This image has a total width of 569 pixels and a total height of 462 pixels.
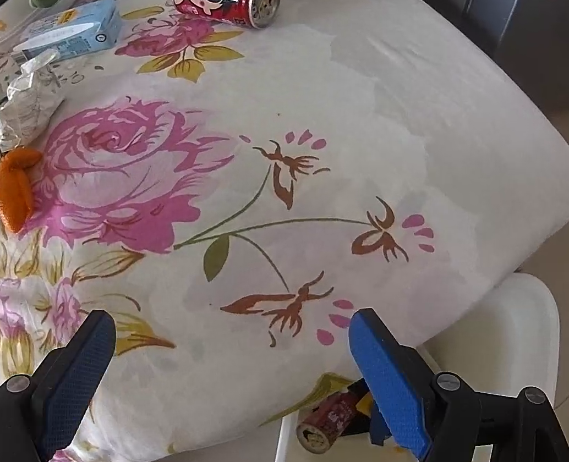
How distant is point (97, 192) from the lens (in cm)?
20.1

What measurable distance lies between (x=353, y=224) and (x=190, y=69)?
174 mm

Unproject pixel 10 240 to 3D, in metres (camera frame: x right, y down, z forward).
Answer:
(-0.204, 0.009, 0.194)

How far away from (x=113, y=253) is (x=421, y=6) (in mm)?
355

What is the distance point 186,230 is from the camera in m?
0.189

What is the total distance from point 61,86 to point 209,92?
0.509ft

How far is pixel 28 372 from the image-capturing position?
16.1 cm

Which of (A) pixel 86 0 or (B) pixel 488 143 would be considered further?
(A) pixel 86 0

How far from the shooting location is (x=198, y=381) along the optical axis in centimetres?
15.7

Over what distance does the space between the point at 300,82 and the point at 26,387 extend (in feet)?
0.776

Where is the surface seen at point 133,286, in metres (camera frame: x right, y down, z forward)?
(-0.085, 0.032, 0.177)

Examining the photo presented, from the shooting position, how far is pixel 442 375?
0.258 ft

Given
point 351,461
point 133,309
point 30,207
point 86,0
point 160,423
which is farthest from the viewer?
point 351,461

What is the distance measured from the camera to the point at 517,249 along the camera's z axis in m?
0.178

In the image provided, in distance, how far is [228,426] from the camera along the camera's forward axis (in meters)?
0.149

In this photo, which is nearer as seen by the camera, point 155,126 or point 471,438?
point 471,438

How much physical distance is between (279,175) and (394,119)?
0.298 ft

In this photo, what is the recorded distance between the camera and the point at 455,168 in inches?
7.83

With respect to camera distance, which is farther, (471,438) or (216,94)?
(216,94)

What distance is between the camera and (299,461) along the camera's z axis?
15.14 inches

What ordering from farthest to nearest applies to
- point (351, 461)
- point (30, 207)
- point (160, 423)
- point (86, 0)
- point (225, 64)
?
1. point (351, 461)
2. point (86, 0)
3. point (225, 64)
4. point (30, 207)
5. point (160, 423)

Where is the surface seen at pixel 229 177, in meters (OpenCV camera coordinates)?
(-0.033, -0.032, 0.200)

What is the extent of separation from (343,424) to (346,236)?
0.284 m
